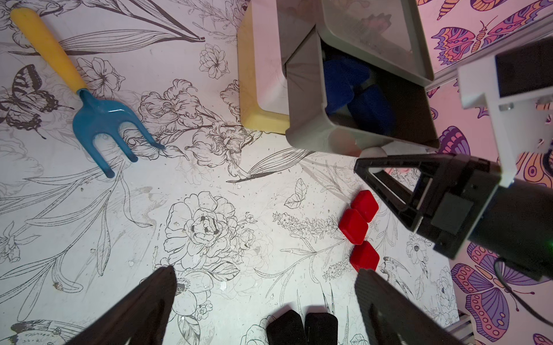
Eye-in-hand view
measured depth of the surface at (403, 255): 21 inches
the surface at (189, 141) distance from viewpoint: 12 inches
the surface at (37, 66) range from camera: 9 inches
closer to camera (the surface at (249, 203) vs the surface at (288, 69)): the surface at (288, 69)
the surface at (131, 60) range from camera: 11 inches
camera range to the surface at (261, 196): 14 inches
the surface at (261, 196)–the surface at (288, 69) distance: 8 inches
